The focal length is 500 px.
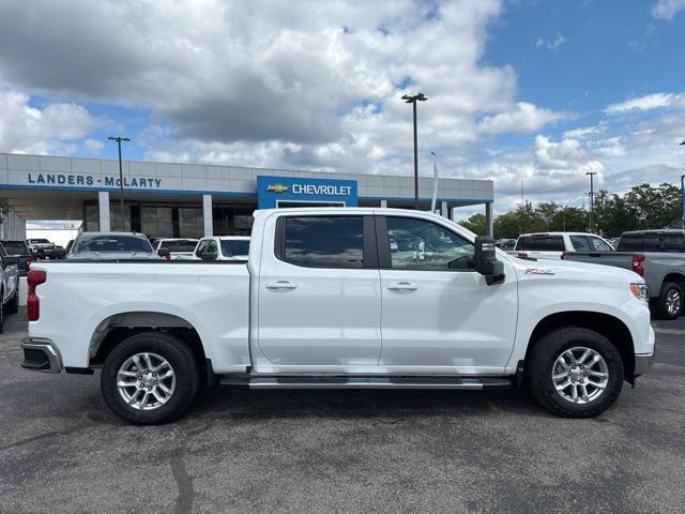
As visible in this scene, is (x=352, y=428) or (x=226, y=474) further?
(x=352, y=428)

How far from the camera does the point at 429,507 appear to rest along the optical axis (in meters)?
3.08

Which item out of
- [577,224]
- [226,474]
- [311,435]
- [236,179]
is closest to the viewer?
[226,474]

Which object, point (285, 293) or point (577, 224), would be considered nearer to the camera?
point (285, 293)

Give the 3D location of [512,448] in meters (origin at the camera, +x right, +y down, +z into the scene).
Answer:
(1.33, 1.50, 3.91)

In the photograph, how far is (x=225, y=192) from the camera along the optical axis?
117 feet

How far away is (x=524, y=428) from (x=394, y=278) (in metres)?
1.70

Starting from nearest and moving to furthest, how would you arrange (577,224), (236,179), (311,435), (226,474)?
(226,474)
(311,435)
(236,179)
(577,224)

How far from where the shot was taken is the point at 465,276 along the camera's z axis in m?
4.39

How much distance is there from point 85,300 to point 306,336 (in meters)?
1.94

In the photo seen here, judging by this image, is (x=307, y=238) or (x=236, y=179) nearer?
(x=307, y=238)

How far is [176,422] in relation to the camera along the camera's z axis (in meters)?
4.48

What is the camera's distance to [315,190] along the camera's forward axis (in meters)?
36.5

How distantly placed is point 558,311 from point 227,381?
9.77 ft

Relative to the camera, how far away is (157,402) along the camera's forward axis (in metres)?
4.41

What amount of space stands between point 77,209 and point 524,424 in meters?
52.0

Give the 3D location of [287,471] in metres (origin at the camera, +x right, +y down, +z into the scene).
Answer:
(-0.39, 1.53, 3.55)

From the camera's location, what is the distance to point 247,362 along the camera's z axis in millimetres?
4367

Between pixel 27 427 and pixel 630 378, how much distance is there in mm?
5506

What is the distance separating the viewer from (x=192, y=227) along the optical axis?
4384 centimetres

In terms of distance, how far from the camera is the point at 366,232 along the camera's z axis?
4.54 metres

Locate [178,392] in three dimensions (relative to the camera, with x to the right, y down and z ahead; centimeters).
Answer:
(-144, 119, 437)

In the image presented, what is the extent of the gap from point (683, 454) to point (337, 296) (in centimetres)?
292
